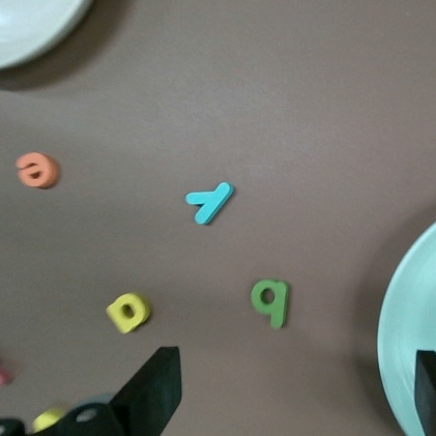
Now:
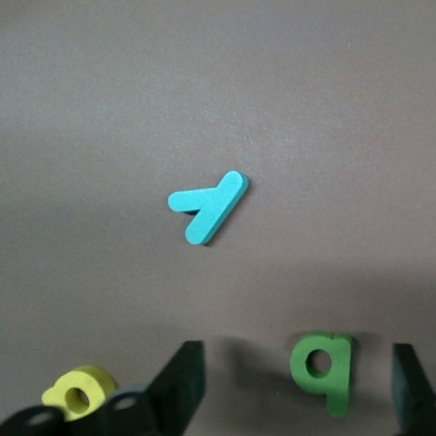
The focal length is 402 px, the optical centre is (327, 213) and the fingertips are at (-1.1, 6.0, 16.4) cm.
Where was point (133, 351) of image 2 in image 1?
[161, 285]
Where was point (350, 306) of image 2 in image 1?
[287, 265]
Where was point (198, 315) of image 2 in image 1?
[200, 266]
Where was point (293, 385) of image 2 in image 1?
[252, 309]
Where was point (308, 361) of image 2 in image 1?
[261, 295]
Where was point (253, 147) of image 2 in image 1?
[237, 168]
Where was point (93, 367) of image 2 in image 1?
[138, 293]
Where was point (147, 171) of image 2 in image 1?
[174, 179]
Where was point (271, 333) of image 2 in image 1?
[242, 278]
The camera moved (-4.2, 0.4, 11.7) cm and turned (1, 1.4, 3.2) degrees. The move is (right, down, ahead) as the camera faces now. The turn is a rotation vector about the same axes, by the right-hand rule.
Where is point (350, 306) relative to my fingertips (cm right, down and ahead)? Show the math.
Same point in image 1: (287, 265)
Lens distortion: small
With the camera's turn undone = (287, 265) rotated by (-1, -1.4, -3.2) degrees = (280, 275)
Parallax in x = 280 - 350 = -70 px
Pixels from centre = 280 - 327 = -47 px
Depth = (focal length × move right - pixels from centre × move ahead) / parallax = (402 × (-4.2) - (-47) × 11.7) / (-70) = (-1688.4 - (-549.9)) / (-70) = -1138.5 / (-70) = 16.3 cm
Right of the camera = (x - centre x) × depth / focal length = (350 - 327) × 16.3 / 402 = 0.9 cm
Down from the camera = (y - centre y) × depth / focal length = (306 - 213) × 16.3 / 402 = 3.8 cm
Offset = (right, down, depth) - fingertips = (0.9, 3.8, 16.3) - (-1.1, 6.0, 16.4) = (2.0, -2.2, -0.1) cm
Between the fingers? no
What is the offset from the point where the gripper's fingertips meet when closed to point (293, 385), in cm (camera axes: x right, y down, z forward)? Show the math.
Same point in image 1: (252, 309)
Lens distortion: small
With the camera's turn undone = (252, 309) rotated by (-1, -1.4, -3.2) degrees = (247, 321)
Parallax in y = 321 - 385 = -64 px
Pixels from centre = 321 - 213 = 108 px
Depth = (focal length × move down - pixels from centre × move ahead) / parallax = (402 × 0.4 - 108 × 11.7) / (-64) = (160.8 - 1263.6) / (-64) = -1102.8 / (-64) = 17.2 cm
Right of the camera = (x - centre x) × depth / focal length = (293 - 327) × 17.2 / 402 = -1.5 cm
Down from the camera = (y - centre y) × depth / focal length = (385 - 213) × 17.2 / 402 = 7.4 cm
Offset = (right, down, depth) - fingertips = (-1.5, 7.4, 17.2) - (-1.1, 6.0, 16.4) = (-0.4, 1.4, 0.8) cm
Between the fingers? maybe
